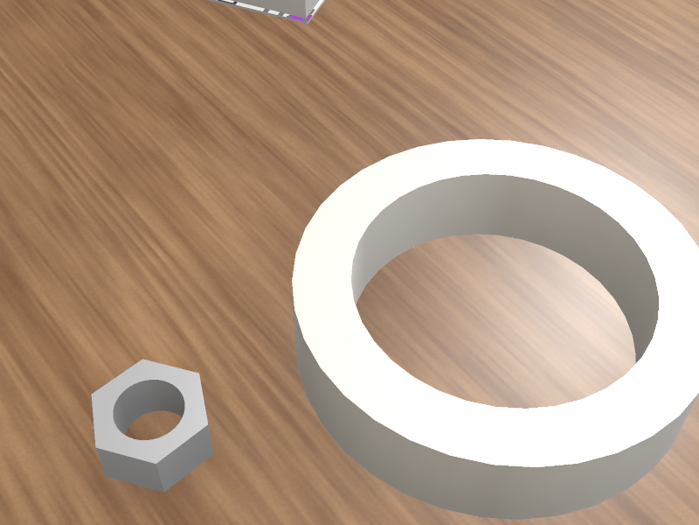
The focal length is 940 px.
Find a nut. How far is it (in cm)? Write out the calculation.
Location: (141, 400)
Endpoints: (139, 361), (161, 490)
Size in the image = √((161 - 139)² + (490 - 361)²) = 131 px
Physical size ≈ 3.1 cm
Distance = focal length · physical size / size in the image = 940 · 3.1 / 131 = 22.2 cm
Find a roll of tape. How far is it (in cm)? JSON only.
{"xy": [474, 437], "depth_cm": 20.4}
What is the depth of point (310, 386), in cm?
23.2
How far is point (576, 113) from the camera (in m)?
0.315
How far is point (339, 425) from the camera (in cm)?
22.3
